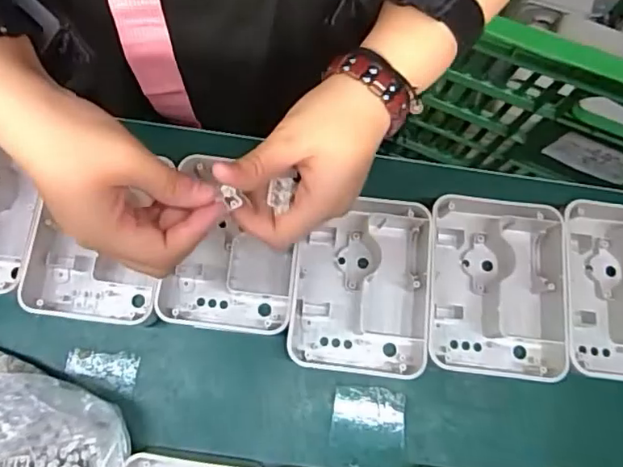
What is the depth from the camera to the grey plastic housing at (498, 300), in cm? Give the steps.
Edge pixels: (496, 199), (496, 376)
Real size parallel to the image plane ≈ 13.4 cm
Size in the image = 376 - 199 = 177 px
Focal length ≈ 570 px
Depth = focal length × real size / size in the image = 570 × 13.4 / 177 = 43.2 cm
